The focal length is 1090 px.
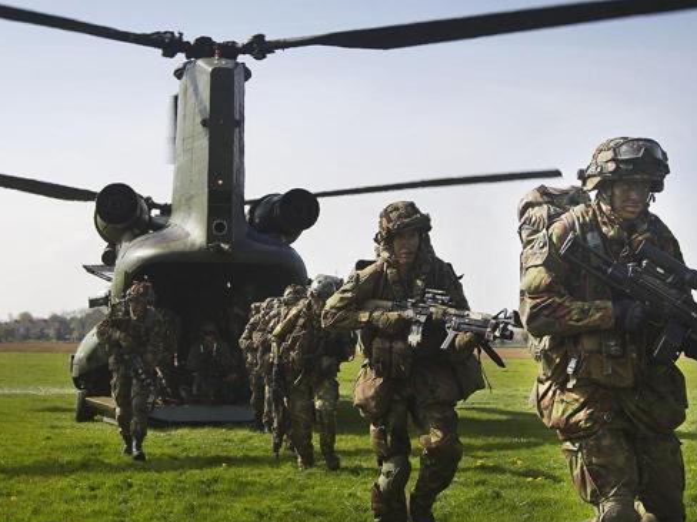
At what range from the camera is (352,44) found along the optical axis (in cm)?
1066

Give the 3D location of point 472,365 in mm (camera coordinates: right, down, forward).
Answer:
(872, 741, 7732)

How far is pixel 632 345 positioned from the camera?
600cm

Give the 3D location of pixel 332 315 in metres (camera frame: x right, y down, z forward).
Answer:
(-0.12, 0.39, 7.82)

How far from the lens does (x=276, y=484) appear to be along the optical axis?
1073 cm

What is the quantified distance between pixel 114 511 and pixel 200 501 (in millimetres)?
788

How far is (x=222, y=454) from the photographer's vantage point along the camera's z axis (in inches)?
510

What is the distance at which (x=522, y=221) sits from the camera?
282 inches

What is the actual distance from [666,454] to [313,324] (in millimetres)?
6698

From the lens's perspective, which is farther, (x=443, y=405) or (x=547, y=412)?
(x=443, y=405)

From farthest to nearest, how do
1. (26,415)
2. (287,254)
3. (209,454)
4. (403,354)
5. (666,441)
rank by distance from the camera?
(26,415) > (287,254) > (209,454) > (403,354) > (666,441)

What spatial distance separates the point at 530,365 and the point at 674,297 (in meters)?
43.3

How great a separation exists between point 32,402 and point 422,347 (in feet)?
56.1

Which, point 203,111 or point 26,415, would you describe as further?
point 26,415

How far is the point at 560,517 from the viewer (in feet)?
29.3

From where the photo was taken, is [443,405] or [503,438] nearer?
[443,405]

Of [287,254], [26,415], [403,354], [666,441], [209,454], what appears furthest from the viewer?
[26,415]

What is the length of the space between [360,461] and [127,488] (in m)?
2.96

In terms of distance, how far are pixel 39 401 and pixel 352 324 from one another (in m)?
17.2

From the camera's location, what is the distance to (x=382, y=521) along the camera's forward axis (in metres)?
7.37

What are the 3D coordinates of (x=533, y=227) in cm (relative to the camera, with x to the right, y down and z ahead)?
(118, -21, 699)

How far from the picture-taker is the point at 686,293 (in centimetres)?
600

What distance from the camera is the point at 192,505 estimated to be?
9.59 meters
